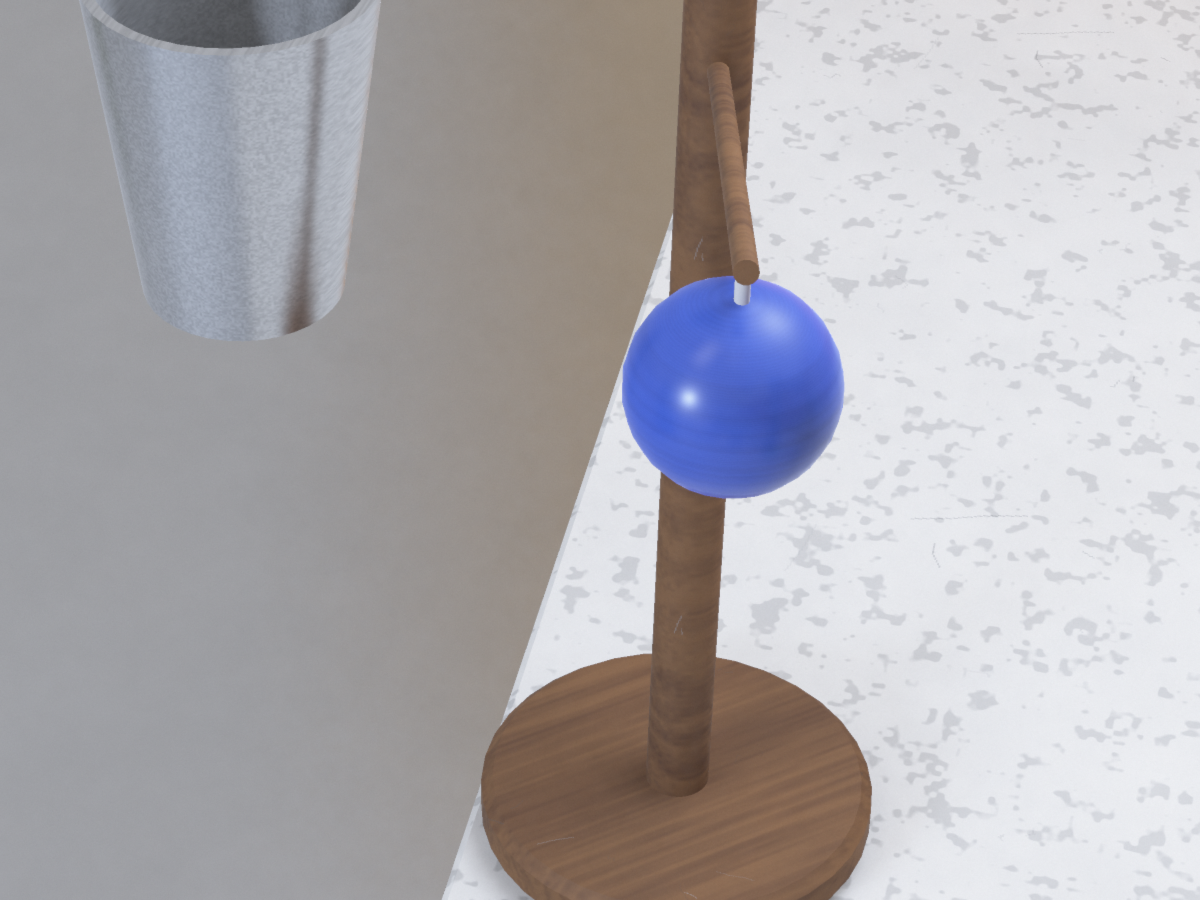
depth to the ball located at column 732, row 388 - 67 centimeters
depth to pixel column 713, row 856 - 92 centimeters
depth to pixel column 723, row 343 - 67 centimeters
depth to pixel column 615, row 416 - 109 centimeters
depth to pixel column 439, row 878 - 182 centimeters
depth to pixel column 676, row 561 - 89 centimeters
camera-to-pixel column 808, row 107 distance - 123 centimeters
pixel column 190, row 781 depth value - 188 centimeters
